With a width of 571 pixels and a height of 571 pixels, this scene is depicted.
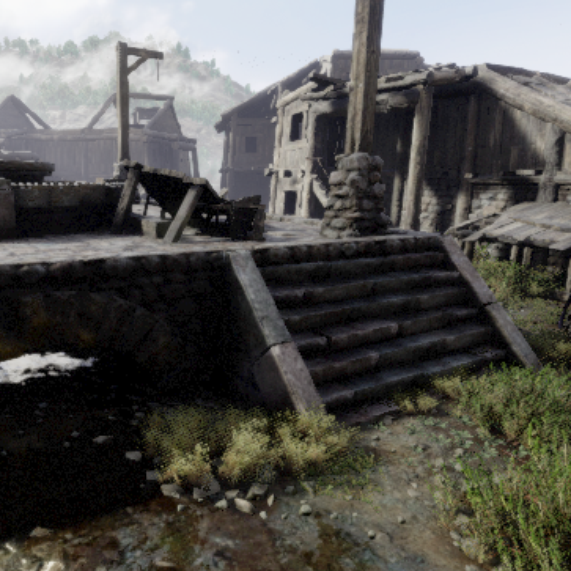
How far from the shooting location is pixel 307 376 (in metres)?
5.11

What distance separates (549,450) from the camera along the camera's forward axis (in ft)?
16.2

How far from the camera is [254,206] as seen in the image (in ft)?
23.7

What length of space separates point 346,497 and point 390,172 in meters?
15.9

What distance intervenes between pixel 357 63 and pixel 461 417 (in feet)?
16.9

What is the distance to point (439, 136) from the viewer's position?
17.0 metres

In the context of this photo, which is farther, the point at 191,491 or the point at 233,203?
the point at 233,203

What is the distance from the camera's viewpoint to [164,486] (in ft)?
12.6

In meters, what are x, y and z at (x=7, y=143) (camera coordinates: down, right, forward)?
(-9.83, -19.29, 32.55)

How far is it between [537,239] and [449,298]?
5.57 meters

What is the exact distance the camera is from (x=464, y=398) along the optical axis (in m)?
5.82

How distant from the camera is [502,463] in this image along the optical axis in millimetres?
4740

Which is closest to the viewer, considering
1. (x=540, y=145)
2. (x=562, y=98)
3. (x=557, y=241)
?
(x=557, y=241)

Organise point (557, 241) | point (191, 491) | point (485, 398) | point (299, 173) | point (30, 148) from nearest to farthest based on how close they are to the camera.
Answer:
1. point (191, 491)
2. point (485, 398)
3. point (557, 241)
4. point (299, 173)
5. point (30, 148)

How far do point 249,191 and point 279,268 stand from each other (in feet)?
94.9

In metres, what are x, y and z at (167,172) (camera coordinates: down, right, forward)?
(-1.71, -1.80, 7.44)

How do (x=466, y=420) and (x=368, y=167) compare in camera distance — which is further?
(x=368, y=167)

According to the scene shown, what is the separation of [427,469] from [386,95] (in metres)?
13.5

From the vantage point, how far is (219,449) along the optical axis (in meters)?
4.40

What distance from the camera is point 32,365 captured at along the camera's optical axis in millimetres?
6081

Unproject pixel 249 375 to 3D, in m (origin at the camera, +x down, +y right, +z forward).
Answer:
(0.98, -0.42, 5.50)

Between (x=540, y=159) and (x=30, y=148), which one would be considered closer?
(x=540, y=159)

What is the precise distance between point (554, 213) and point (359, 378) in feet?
32.7
